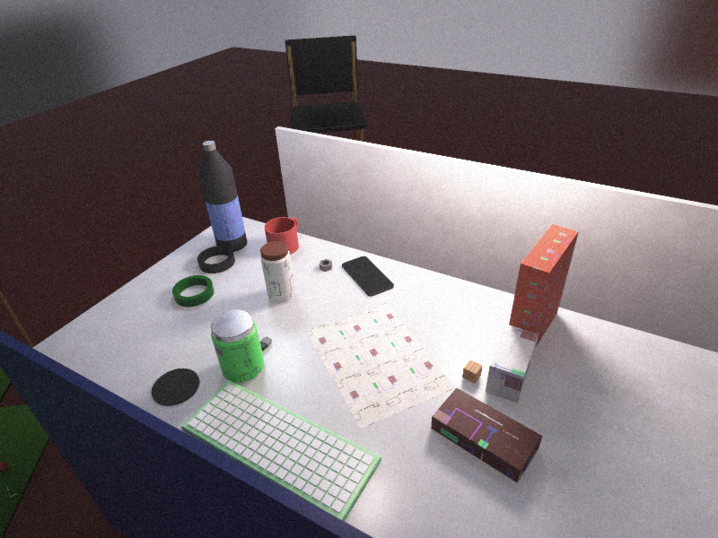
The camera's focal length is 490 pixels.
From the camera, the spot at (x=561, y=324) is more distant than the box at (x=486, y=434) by 26.4 centimeters.
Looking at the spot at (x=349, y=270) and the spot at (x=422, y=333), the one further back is the spot at (x=349, y=270).
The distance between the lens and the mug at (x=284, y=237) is 135.4 centimeters.
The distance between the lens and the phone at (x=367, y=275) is 128.7 centimeters.
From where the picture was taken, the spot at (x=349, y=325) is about 115.2 centimeters away.
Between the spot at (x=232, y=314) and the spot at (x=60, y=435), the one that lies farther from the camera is the spot at (x=60, y=435).
